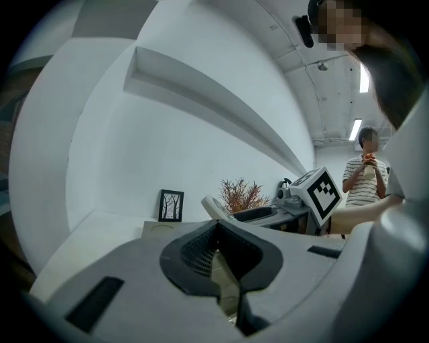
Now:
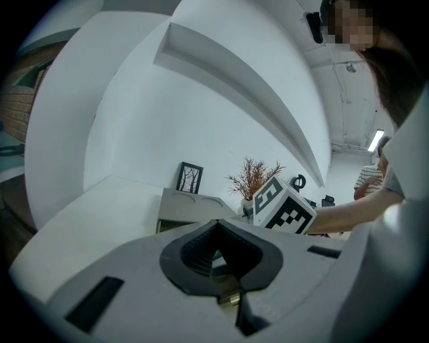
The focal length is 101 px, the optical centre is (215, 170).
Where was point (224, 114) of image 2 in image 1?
[199, 135]
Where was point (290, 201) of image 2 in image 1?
moved
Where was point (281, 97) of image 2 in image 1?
[254, 109]
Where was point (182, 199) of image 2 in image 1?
[162, 229]
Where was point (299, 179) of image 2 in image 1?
[286, 182]
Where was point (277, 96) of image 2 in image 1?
[251, 108]
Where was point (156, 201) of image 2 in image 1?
[139, 234]
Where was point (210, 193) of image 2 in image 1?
[195, 216]
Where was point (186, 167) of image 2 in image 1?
[166, 195]
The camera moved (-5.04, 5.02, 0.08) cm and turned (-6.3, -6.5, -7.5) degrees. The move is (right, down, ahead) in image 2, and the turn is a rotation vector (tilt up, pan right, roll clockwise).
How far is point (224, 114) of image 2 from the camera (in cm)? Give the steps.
Match in image 1: (199, 135)
Lens distortion: too large to triangulate
Depth by eye ≈ 52.7 cm
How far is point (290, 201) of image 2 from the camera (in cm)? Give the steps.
Match in image 1: it moved, so can't triangulate
Depth by eye ≈ 10.0 cm
